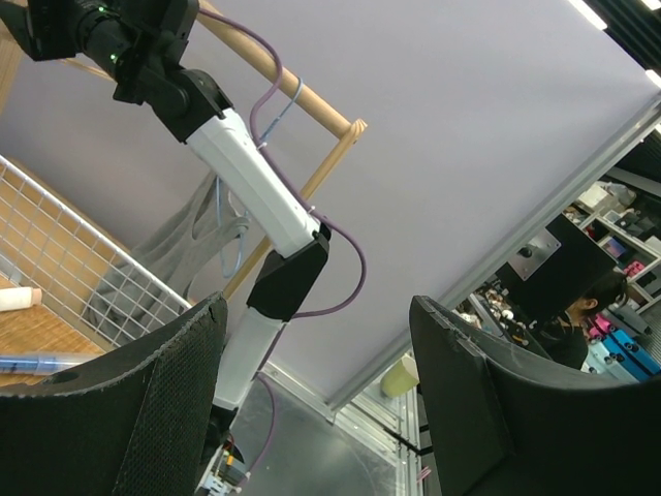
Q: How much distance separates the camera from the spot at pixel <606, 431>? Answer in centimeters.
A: 5.1 cm
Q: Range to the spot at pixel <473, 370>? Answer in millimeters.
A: 87 mm
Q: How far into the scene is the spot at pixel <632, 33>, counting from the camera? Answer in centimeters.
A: 307.5 cm
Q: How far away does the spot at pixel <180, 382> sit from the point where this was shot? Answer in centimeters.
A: 9.6 cm
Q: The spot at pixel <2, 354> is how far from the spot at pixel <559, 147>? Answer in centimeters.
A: 81.5 cm
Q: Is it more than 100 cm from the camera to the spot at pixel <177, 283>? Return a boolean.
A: False
